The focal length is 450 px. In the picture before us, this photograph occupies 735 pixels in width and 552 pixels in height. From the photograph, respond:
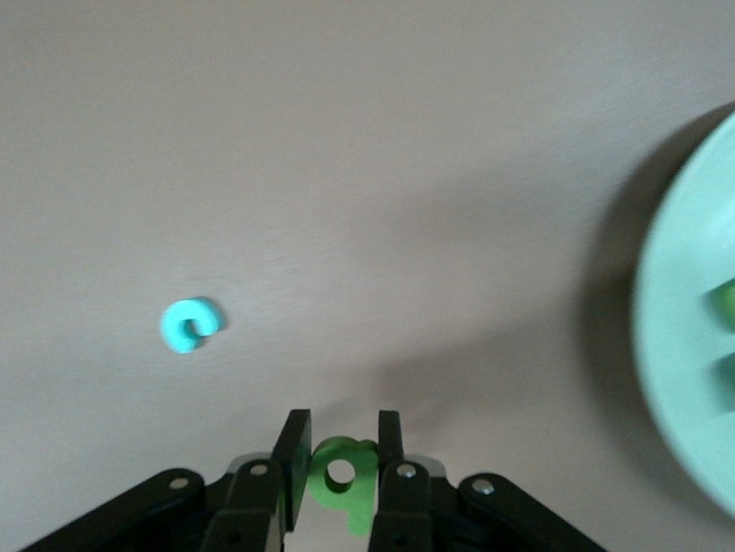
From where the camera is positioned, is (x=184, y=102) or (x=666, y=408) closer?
(x=666, y=408)

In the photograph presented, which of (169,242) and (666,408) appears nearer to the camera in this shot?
(666,408)

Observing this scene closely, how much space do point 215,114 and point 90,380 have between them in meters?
0.142

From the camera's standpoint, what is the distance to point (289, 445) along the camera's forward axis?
0.453 ft

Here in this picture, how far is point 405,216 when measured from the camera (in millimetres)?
199

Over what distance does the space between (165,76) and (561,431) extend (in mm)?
243

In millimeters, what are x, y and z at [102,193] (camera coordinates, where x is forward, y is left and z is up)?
(210, 128, 41)

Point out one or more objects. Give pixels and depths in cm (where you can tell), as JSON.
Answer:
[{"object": "green plate", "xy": [678, 346], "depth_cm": 18.3}, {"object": "green letter", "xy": [346, 474]}, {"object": "teal letter", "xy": [186, 326], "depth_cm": 20.6}]

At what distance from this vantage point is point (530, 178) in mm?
194

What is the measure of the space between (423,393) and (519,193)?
0.099 meters

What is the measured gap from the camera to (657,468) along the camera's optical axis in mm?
196

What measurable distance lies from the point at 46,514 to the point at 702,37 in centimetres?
37.4

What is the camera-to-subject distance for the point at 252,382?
209 mm

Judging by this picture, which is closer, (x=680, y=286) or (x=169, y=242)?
(x=680, y=286)

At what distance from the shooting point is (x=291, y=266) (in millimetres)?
204

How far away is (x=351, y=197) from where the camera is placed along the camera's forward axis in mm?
200

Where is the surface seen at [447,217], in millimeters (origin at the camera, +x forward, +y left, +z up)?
(198, -34, 28)

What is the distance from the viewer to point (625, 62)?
188 mm
